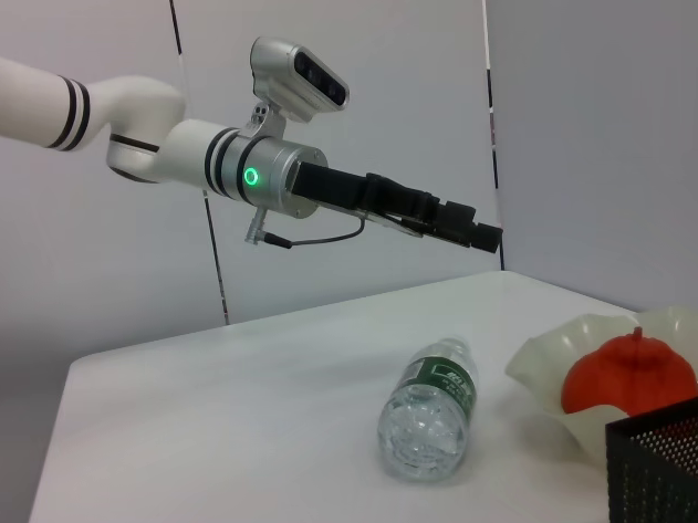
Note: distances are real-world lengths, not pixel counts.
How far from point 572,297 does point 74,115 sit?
583 millimetres

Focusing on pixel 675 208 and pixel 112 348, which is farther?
pixel 112 348

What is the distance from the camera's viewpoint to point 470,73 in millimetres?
921

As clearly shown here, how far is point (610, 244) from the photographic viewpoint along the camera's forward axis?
754 millimetres

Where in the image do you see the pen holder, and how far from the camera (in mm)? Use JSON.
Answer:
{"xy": [658, 468], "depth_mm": 247}

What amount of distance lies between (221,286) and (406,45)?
1.323ft

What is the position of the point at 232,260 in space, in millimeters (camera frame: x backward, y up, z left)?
(-890, 1, 154)

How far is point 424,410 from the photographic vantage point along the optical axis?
43.9cm

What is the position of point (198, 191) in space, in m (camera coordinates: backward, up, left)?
(-0.861, 0.089, 0.192)

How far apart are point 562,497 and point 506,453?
0.06 m

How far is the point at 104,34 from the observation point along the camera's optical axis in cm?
79.5

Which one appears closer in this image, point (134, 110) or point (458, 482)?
point (458, 482)

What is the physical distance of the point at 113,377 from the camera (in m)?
0.73

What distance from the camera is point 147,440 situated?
56.6cm

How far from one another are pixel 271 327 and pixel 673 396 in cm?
50.3

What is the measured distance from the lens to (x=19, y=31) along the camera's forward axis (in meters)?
0.77

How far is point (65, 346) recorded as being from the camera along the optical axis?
2.778ft

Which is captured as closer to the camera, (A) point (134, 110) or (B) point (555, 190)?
(A) point (134, 110)

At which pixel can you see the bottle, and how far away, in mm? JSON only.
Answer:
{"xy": [429, 411], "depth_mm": 438}
